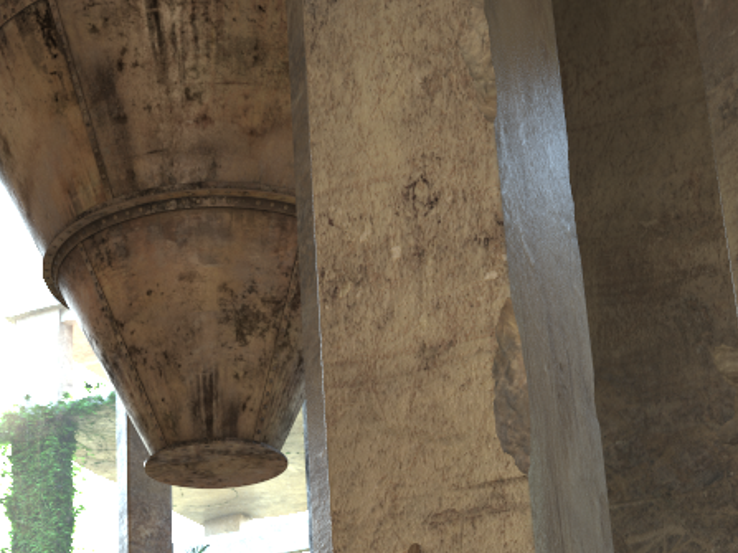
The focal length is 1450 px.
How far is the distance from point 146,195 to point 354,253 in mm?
3341

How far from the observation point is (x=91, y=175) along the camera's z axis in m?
8.00

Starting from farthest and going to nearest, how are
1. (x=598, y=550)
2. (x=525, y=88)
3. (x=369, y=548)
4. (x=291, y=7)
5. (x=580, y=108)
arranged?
(x=580, y=108) → (x=291, y=7) → (x=525, y=88) → (x=598, y=550) → (x=369, y=548)

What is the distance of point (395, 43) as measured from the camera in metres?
5.02

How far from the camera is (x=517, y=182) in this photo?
491cm

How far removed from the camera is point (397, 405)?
4502 millimetres

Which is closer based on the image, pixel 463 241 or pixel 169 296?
pixel 463 241

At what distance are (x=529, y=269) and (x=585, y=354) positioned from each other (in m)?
0.71

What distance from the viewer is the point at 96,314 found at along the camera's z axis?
8.17 metres

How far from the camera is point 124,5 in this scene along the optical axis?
7.88m

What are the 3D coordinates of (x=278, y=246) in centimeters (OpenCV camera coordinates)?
(-50, -16, 800)

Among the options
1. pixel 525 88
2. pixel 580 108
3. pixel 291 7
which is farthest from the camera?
pixel 580 108

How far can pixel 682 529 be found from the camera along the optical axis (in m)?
7.58

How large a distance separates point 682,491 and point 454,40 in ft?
11.7

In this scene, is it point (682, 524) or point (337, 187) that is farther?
point (682, 524)

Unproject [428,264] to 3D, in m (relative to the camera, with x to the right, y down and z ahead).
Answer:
(0.18, -0.03, 4.65)

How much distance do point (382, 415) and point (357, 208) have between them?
724mm

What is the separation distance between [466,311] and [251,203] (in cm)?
355

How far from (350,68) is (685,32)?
412 cm

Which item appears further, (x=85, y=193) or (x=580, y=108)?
(x=580, y=108)

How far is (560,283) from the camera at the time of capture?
17.2ft

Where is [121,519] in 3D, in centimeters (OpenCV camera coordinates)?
(-173, 169, 999)

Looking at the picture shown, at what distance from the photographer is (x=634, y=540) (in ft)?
25.1
